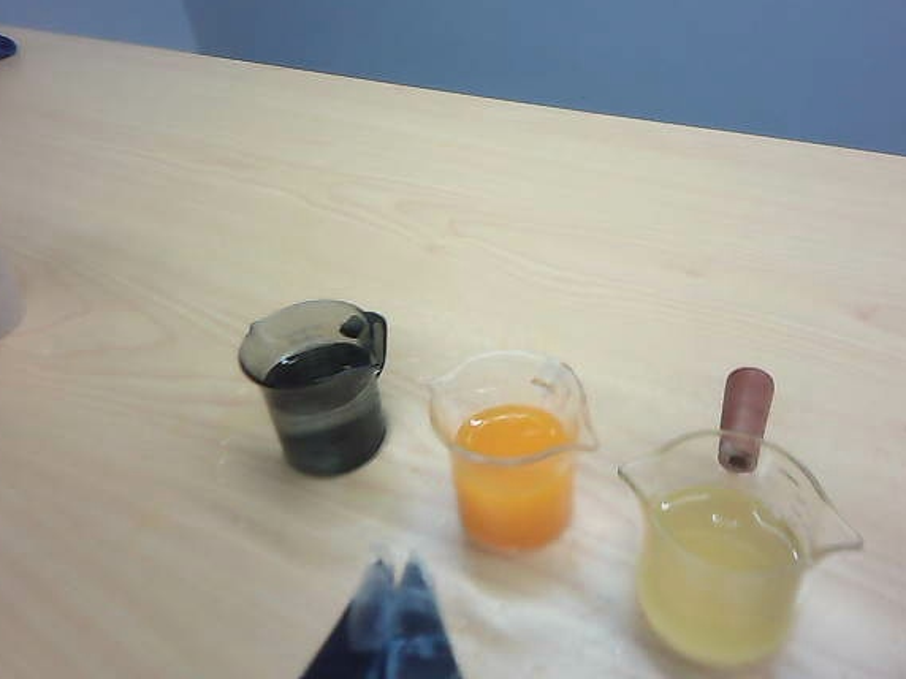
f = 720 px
[request] Should the hand be moved left or right to match up with the coconut rum at (325, 413)?
A. left B. right
[reply] A
[request] Please report the distance between the lens and the coconut rum at (325, 413).
A. 141 millimeters B. 64 millimeters C. 29 millimeters D. 309 millimeters
[reply] D
